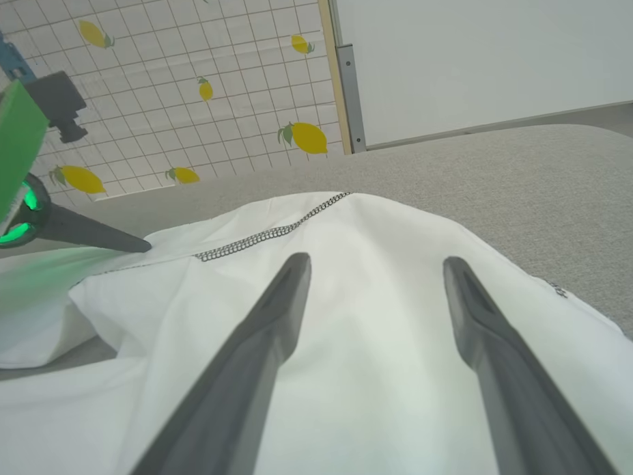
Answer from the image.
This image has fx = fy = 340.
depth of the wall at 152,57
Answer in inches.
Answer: The camera is 29.8 in from the wall at 152,57.
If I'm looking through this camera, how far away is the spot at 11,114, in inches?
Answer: That's 8.0 in.
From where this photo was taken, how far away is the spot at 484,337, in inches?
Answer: 2.8 in.
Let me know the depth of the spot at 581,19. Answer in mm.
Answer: Roughly 840 mm.
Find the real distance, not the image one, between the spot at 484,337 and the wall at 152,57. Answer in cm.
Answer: I get 88.6 cm.
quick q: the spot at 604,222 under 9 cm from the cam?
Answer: No.
